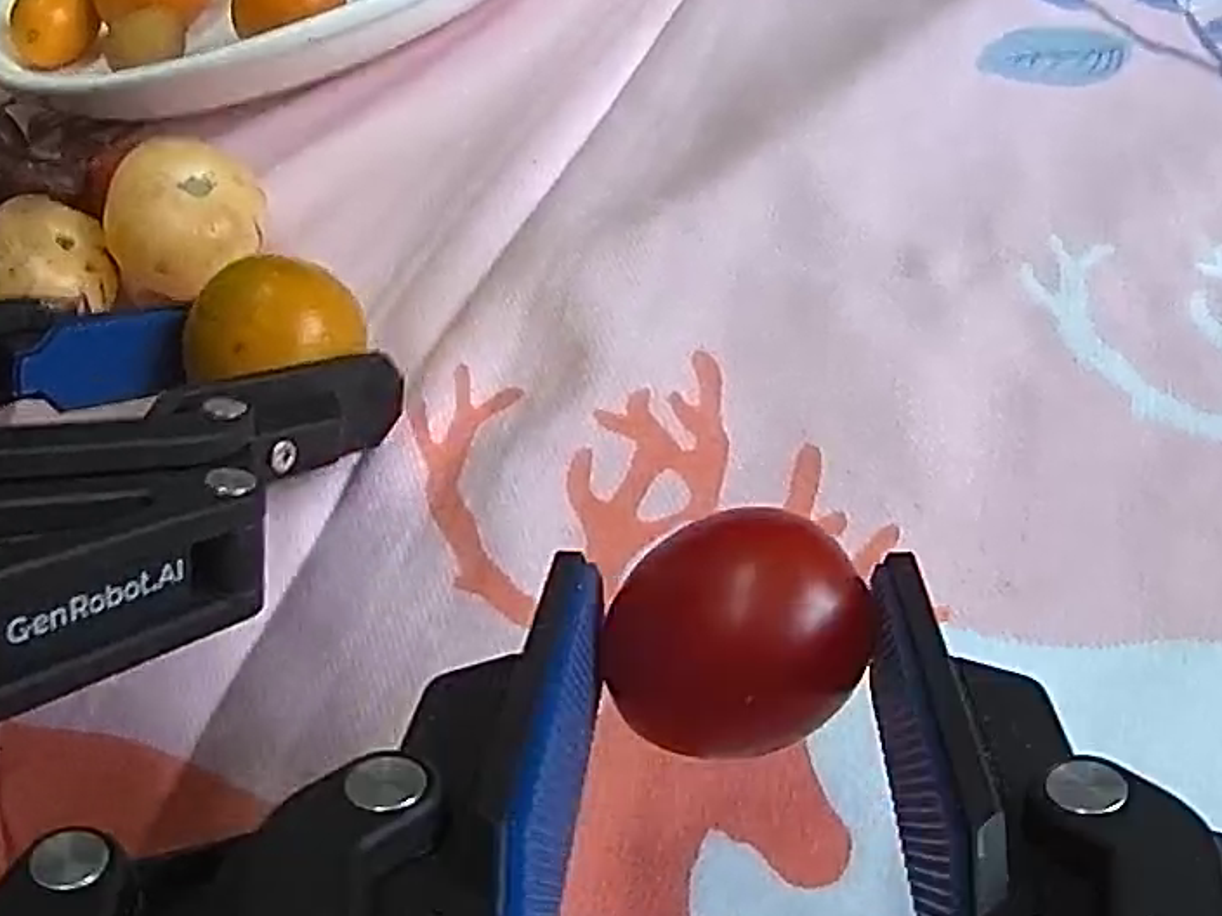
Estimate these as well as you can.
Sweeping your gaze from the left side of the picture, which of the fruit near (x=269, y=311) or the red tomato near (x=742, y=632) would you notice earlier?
the fruit

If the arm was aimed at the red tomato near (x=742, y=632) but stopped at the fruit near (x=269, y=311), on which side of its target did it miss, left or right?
left

